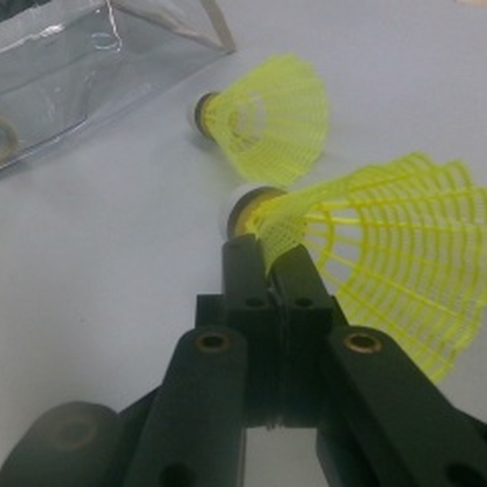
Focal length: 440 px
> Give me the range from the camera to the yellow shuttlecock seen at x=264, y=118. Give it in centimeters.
The camera is 25.0 cm from the yellow shuttlecock seen at x=264, y=118.
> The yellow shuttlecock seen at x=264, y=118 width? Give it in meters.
roughly 0.060 m
